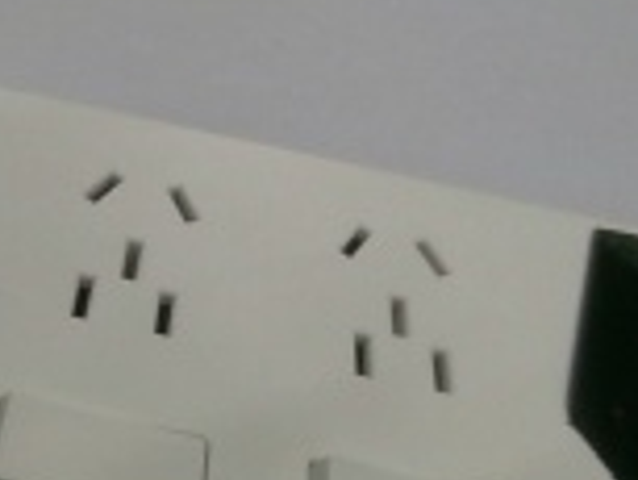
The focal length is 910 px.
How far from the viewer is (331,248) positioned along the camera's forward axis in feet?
0.511

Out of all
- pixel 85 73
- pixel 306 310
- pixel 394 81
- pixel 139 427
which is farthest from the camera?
pixel 394 81

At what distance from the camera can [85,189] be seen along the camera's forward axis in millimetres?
147

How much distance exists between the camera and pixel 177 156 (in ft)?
0.519

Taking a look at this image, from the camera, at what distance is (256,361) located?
0.136m

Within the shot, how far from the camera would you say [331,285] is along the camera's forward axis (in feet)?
0.493

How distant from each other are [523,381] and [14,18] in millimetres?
140

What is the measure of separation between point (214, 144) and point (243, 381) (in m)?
0.049

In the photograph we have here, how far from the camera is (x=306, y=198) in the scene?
0.531 ft

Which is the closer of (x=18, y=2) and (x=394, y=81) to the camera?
(x=18, y=2)

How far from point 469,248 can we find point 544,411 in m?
0.032

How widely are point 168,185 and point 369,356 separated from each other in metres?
0.044

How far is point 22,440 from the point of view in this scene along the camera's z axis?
0.372ft

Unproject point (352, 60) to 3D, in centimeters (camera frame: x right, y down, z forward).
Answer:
(0.7, -4.6, 23.7)

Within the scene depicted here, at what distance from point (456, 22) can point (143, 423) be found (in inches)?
6.93

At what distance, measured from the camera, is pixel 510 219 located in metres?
0.175

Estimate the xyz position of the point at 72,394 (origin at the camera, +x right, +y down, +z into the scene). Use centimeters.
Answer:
(-3.4, 2.1, 12.2)

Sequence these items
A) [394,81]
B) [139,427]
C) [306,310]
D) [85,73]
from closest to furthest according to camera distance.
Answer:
[139,427], [306,310], [85,73], [394,81]

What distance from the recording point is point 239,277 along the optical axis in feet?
0.477

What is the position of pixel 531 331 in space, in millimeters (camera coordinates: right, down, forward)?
(34, 15, 158)

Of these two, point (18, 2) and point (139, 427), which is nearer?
point (139, 427)

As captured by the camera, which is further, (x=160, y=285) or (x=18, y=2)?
(x=18, y=2)

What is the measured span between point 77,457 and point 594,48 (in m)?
0.211
